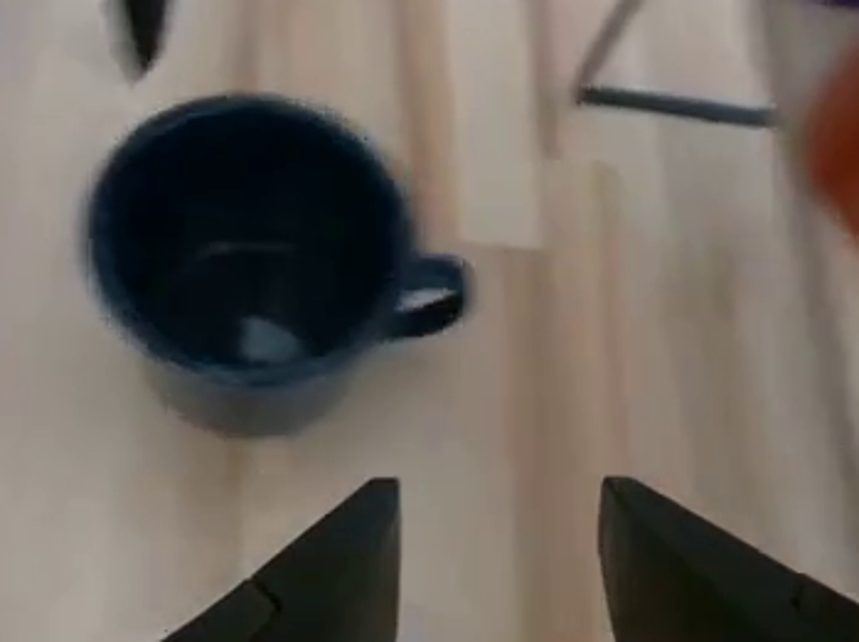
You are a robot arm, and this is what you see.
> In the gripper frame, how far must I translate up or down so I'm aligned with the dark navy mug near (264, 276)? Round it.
3 centimetres down
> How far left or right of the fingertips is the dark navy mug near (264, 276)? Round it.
9 centimetres left
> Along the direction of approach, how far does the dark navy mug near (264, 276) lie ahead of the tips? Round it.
~24 centimetres
